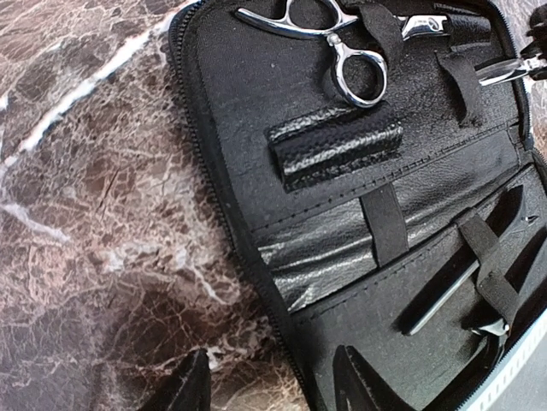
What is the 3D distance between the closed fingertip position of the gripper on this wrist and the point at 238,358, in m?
0.02

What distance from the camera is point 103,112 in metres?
0.09

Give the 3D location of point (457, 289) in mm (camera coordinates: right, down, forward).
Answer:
(93, 40, 118)

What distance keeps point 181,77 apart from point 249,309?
3.44 inches

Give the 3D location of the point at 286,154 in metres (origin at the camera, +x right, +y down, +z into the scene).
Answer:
(0.007, -0.018, 0.100)

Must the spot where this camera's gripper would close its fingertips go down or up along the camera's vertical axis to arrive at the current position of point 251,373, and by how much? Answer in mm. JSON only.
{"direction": "down", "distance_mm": 17}

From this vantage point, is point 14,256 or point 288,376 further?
point 288,376

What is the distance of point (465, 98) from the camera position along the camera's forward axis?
118 mm

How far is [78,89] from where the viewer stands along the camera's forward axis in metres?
0.09

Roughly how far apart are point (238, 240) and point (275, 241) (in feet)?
0.05

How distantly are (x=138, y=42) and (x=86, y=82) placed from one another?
25 mm

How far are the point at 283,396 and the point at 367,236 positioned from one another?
0.270 feet

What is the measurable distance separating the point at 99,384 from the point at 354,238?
124 mm

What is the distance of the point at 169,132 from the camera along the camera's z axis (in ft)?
0.33

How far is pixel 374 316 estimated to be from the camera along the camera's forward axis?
0.358 feet

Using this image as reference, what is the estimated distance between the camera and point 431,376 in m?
0.11

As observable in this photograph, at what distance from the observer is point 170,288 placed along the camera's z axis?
102mm

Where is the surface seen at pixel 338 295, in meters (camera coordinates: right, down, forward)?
(0.028, 0.035, 0.108)

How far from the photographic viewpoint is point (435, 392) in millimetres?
107

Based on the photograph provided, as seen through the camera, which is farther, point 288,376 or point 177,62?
point 288,376

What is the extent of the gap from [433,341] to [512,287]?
59 millimetres

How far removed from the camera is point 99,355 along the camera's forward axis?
95 mm

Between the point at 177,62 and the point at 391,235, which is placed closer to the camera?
the point at 177,62

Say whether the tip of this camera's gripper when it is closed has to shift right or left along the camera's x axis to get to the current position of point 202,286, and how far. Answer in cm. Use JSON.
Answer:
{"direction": "left", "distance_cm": 2.6}

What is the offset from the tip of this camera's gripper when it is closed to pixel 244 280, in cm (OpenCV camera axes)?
(-1.1, -2.6, 1.6)
